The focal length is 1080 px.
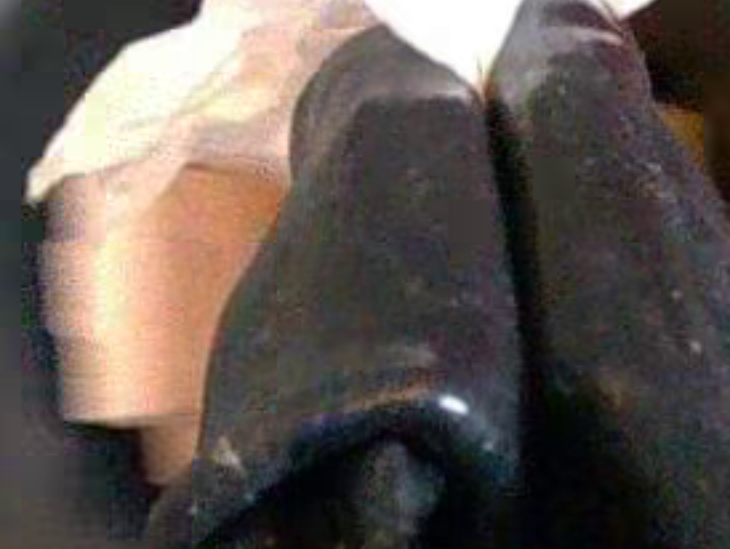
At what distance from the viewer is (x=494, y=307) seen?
2.25 inches

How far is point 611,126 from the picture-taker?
65 mm

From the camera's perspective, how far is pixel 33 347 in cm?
37.1

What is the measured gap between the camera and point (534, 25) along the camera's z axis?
2.98 inches

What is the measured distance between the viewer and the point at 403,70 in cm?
7.1

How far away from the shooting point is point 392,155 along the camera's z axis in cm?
6.2

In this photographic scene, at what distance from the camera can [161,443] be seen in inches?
15.21

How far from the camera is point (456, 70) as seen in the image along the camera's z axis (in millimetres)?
73
